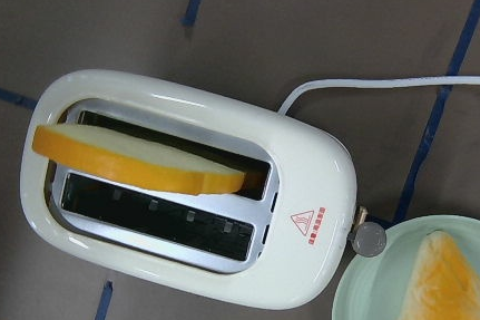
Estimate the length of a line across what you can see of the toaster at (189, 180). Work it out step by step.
True size ≈ 12.9 cm
Edge pixels: (161, 284), (214, 94)
Size in pixels = √((214 − 161)² + (284 − 94)²) = 197 px
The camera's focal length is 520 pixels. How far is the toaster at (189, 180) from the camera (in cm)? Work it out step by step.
Distance = focal length × true size / size in pixels = 520 × 12.9 / 197 = 34.1 cm
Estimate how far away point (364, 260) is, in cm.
47.8
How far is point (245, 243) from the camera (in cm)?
37.2
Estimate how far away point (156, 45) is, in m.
0.478
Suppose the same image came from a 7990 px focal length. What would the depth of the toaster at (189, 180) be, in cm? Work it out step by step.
Distance = focal length × true size / size in pixels = 7990 × 12.9 / 197 = 523.2 cm
